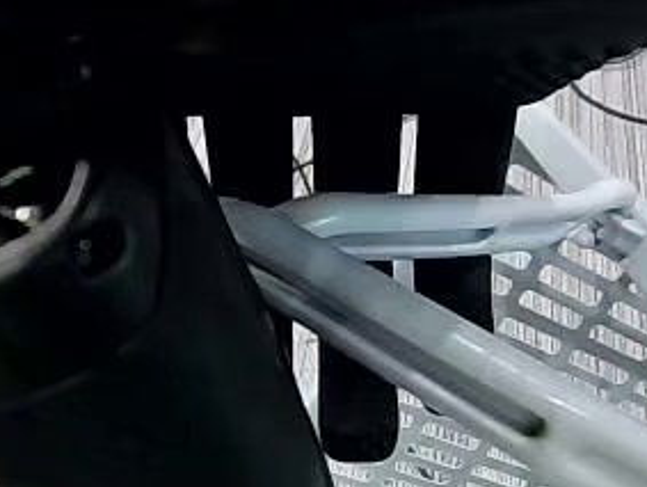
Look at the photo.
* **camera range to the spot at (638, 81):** 106 cm
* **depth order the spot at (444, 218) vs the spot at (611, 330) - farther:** the spot at (611, 330)
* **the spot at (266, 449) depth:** 7 cm
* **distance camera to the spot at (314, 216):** 10 cm
